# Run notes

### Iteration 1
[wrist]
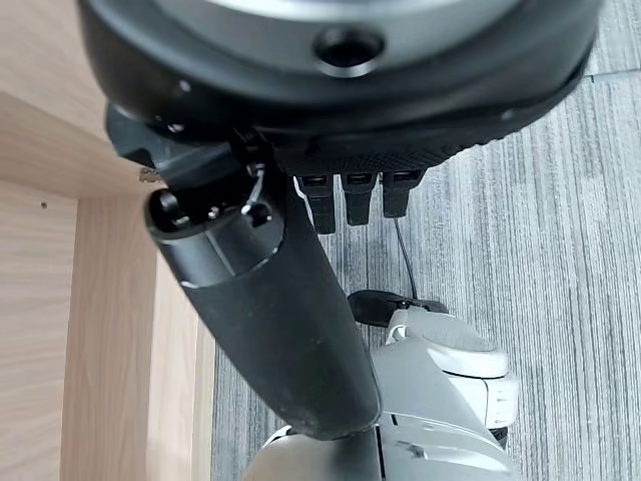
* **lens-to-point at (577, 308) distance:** 52.9 centimetres
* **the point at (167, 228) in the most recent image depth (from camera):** 6.3 centimetres
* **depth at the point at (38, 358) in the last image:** 55.0 centimetres

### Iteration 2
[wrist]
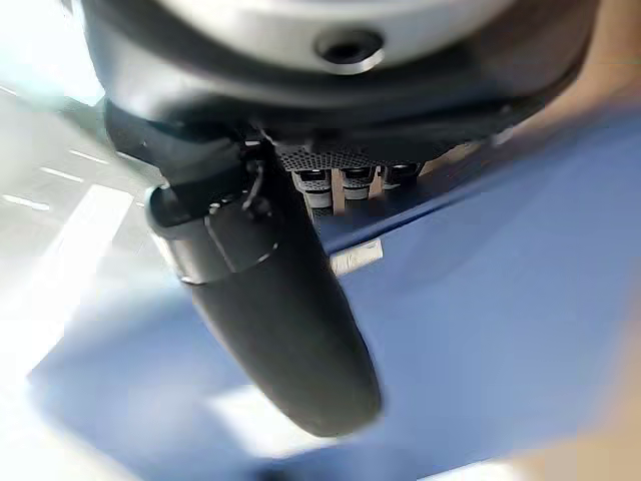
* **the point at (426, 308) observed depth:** 12.4 centimetres
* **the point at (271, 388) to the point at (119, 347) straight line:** 7.2 centimetres
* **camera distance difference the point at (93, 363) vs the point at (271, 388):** 3.9 centimetres

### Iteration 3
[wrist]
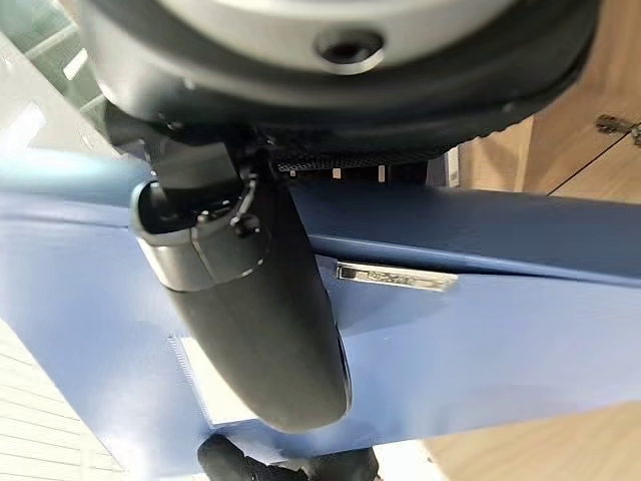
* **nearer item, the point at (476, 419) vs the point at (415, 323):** the point at (415, 323)
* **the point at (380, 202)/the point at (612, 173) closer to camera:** the point at (380, 202)
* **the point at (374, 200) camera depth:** 10.4 centimetres

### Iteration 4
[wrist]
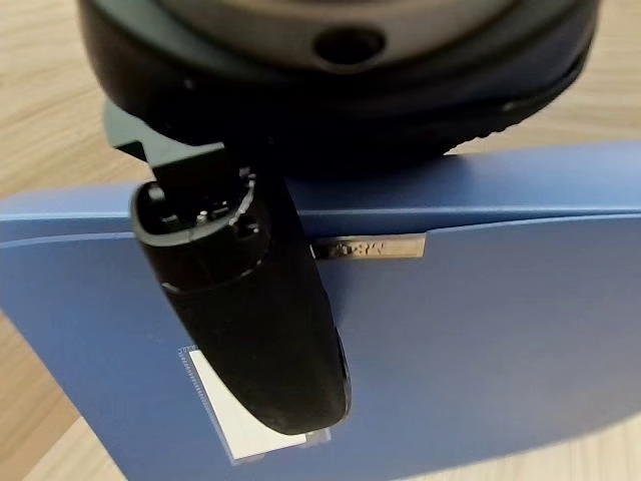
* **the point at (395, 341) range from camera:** 12.2 centimetres
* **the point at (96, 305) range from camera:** 10.3 centimetres
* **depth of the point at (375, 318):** 11.2 centimetres

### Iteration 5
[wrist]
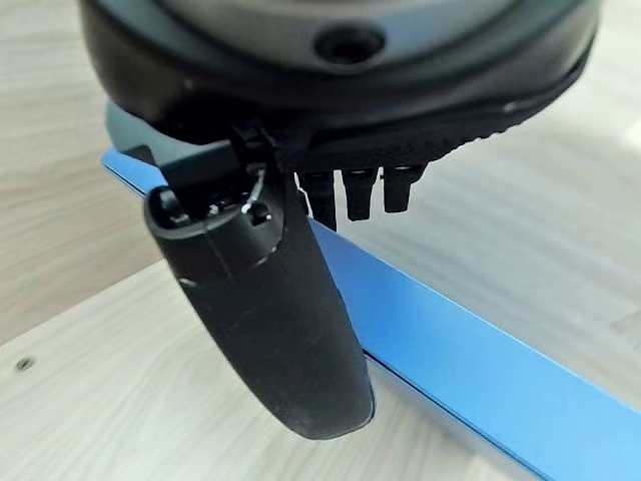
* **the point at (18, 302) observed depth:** 22.7 centimetres
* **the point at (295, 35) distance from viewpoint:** 4.1 centimetres
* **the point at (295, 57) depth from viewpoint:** 4.3 centimetres
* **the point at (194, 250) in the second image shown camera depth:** 6.0 centimetres
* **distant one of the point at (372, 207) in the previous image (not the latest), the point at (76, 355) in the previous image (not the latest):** the point at (76, 355) in the previous image (not the latest)
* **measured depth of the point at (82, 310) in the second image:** 10.6 centimetres
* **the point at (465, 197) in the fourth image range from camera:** 9.4 centimetres
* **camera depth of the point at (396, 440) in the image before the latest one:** 16.2 centimetres
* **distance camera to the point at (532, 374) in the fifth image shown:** 9.2 centimetres
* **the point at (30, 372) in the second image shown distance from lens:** 11.8 centimetres
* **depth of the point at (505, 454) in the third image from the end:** 42.3 centimetres
